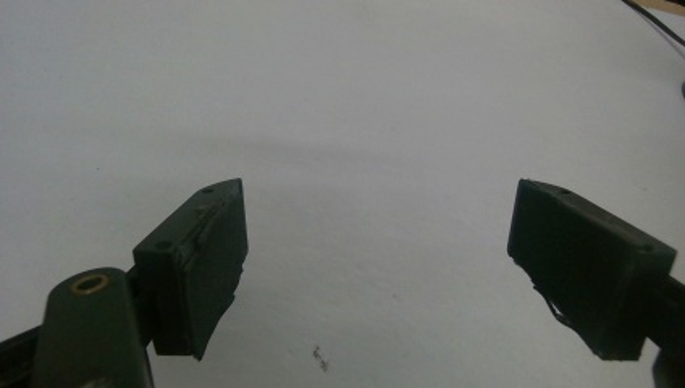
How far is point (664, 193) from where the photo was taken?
0.22 metres

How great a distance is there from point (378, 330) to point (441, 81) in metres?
0.17

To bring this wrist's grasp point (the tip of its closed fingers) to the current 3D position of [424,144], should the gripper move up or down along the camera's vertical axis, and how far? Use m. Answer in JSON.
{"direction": "up", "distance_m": 0.032}

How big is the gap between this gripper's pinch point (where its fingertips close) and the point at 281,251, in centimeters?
3.9

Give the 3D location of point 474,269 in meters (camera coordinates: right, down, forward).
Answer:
(0.056, 0.032, 0.147)

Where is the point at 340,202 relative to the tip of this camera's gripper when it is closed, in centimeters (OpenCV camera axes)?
(-1.1, -0.3, 3.5)

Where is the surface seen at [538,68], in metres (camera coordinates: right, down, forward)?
(0.157, -0.099, 0.276)

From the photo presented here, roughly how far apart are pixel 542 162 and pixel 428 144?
0.245ft

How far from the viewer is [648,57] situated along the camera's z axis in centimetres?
37.4

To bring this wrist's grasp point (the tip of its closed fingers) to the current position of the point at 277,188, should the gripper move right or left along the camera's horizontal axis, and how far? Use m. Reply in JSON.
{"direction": "left", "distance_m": 0.037}

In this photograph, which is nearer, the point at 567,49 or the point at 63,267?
the point at 63,267

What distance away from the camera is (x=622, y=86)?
30.6cm

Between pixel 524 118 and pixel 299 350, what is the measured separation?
20.2 centimetres

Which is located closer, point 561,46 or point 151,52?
point 151,52

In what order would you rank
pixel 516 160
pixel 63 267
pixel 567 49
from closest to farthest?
1. pixel 63 267
2. pixel 516 160
3. pixel 567 49

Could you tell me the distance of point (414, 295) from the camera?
133mm

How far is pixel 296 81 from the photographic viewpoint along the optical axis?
0.19 m

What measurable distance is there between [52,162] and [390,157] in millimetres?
137

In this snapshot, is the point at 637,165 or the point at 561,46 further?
the point at 561,46

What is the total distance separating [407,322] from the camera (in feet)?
0.41

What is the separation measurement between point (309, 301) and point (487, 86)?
19.4cm

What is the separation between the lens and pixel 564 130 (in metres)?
0.23

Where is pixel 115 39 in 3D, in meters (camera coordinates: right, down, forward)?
(-0.109, -0.074, 0.168)

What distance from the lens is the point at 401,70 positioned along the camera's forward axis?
220mm

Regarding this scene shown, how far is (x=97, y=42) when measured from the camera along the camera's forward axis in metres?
0.16

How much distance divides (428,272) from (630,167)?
7.40 inches

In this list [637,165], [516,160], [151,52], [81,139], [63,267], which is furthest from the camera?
[637,165]
